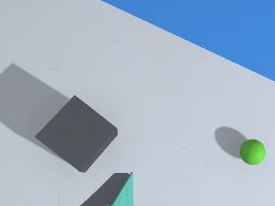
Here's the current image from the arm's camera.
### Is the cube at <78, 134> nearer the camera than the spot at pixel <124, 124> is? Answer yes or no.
Yes

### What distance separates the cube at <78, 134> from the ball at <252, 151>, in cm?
17.3

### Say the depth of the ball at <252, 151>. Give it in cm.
35.5

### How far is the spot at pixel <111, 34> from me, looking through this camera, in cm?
40.5

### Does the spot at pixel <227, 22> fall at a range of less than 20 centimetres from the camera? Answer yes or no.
No

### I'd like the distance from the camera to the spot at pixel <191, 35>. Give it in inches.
16.1

